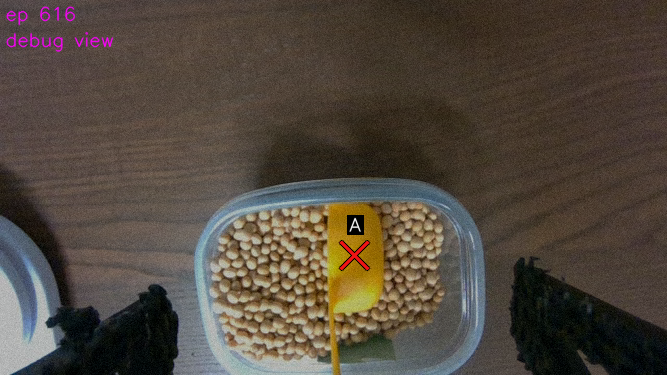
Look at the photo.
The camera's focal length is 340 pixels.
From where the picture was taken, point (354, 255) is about 0.195 meters away.
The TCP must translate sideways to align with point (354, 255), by 0.014 meters to the right.
